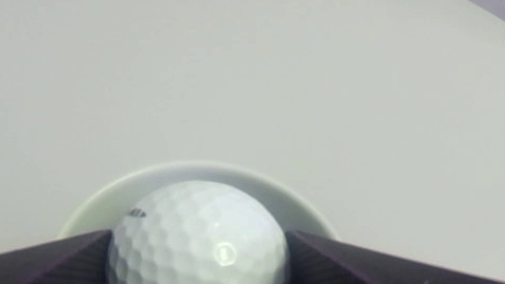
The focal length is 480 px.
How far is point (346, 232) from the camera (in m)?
0.246
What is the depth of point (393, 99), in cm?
33.1
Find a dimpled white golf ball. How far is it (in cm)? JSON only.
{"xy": [196, 260], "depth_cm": 11.6}
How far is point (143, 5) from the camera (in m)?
0.379
